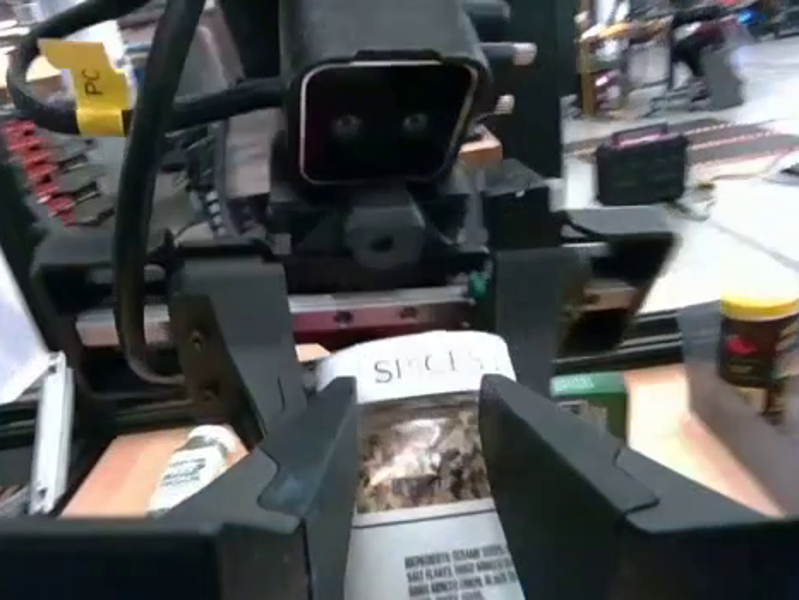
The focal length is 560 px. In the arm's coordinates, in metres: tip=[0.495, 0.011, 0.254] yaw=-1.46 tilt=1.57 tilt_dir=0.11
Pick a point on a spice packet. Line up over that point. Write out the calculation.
Spice packet: pixel (426, 455)
Going straight down, the gripper lands at: (421, 442)
Offset right in the image ≈ 0.001 m
Offset up in the image ≈ -0.001 m
Image right, in the arm's axes = (cos(yaw), sin(yaw)) = (cos(-1.46), sin(-1.46)) = (0.111, -0.994)
Image up, in the arm's axes = (-sin(yaw), cos(yaw)) = (0.994, 0.111)
Move = offset right * image right + offset up * image up = 0.001 * (0.111, -0.994) + (-0.001) * (0.994, 0.111) = (-0.001, -0.001) m
Target = tip + move = (0.495, 0.011) + (-0.001, -0.001) = (0.494, 0.010) m
Length of the move = sqrt((-0.001)^2 + (-0.001)^2) = 0.001 m
Lined up before the move (within 0.02 m)? 0.001 < 0.02, so yes
